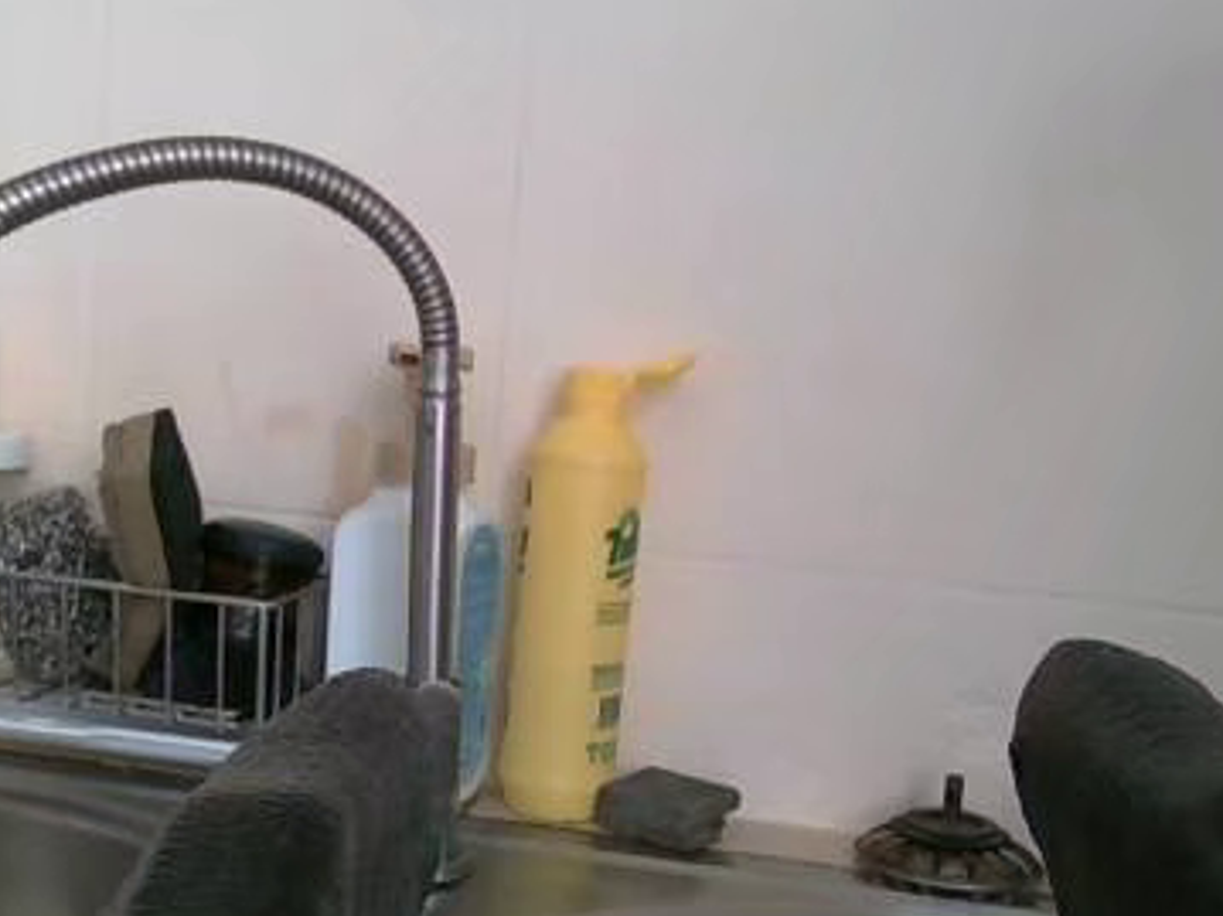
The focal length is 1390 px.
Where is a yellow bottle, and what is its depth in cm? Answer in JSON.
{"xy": [563, 682], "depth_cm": 56.9}
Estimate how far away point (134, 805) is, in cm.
55.6
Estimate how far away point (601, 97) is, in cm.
58.3
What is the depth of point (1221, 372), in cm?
56.2
